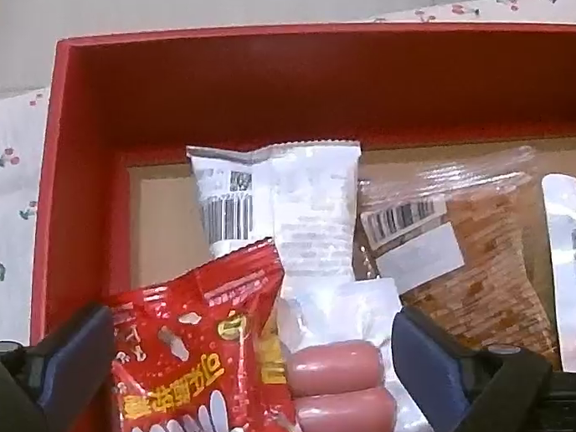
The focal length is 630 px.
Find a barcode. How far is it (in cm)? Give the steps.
Location: (390, 223)
Opposite edges: (366, 232), (430, 201)
Size in the image = √((430 − 366)² + (232 − 201)²) = 71 px
True size ≈ 2.9 cm
Distance = focal length × true size / size in the image = 630 × 2.9 / 71 = 25.7 cm
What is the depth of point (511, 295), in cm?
19.9
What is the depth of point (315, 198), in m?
0.241
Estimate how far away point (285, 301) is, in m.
0.220
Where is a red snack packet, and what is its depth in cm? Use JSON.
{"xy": [199, 370], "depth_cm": 18.8}
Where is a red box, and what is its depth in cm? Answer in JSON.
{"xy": [130, 102], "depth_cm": 25.4}
